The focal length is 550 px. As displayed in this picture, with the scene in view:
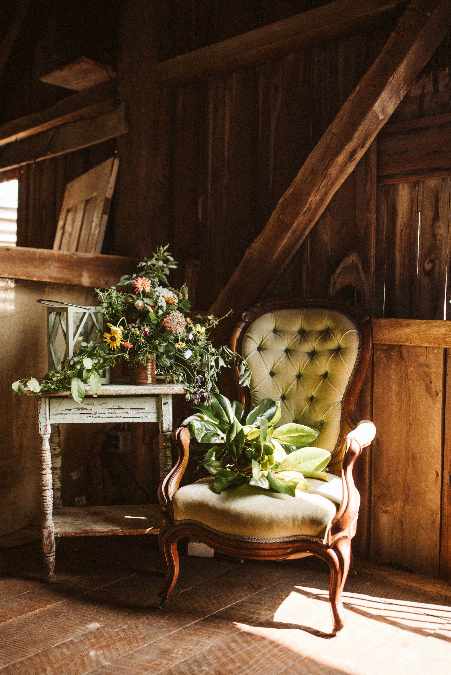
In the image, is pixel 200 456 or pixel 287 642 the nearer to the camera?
pixel 287 642

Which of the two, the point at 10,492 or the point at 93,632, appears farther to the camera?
the point at 10,492

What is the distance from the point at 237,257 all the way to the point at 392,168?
2.79ft

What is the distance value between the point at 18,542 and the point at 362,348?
5.83 ft

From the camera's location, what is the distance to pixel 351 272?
239cm

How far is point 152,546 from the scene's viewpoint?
2.54 meters

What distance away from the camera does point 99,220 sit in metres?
3.07

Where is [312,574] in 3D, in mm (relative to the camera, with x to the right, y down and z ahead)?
(362, 986, 2278)

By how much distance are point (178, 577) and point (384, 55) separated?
2.19 metres

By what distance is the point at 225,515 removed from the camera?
1.77 meters

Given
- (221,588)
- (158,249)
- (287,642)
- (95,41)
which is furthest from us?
(95,41)

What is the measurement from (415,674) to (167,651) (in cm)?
75

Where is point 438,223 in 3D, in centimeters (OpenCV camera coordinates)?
(85, -46, 219)

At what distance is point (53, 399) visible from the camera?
217 centimetres

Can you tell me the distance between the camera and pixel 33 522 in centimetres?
272

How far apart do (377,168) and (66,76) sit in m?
1.91

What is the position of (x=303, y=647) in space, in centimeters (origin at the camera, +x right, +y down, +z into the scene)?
(25, 99, 176)

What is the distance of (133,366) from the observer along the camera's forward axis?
226cm

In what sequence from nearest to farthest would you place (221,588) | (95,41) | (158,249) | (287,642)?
(287,642), (221,588), (158,249), (95,41)

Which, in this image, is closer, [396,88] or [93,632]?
[93,632]

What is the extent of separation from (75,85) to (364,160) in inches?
75.3

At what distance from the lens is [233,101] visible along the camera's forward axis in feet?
8.96

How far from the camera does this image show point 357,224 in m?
2.37
